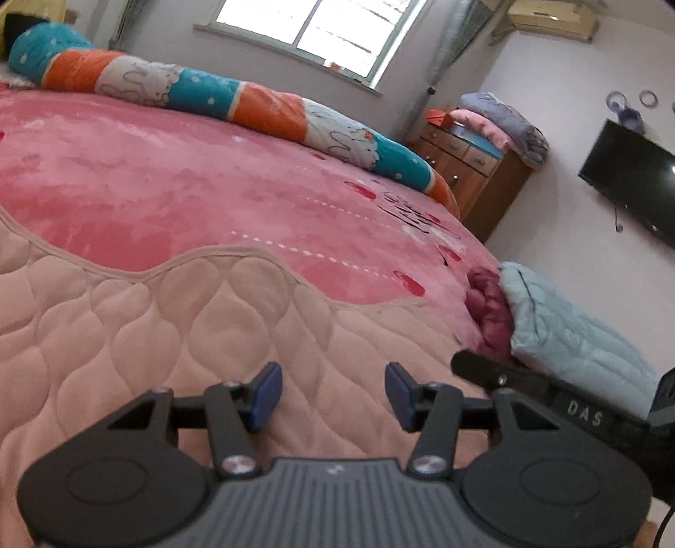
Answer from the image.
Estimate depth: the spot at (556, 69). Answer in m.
1.43 metres

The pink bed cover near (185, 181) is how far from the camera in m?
0.42 metres

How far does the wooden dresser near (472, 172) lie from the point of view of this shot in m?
1.70 metres

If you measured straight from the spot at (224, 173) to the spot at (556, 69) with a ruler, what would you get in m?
2.24 metres

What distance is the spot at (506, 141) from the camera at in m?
1.42 metres

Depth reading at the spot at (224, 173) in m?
0.50 metres

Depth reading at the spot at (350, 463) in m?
0.06 metres

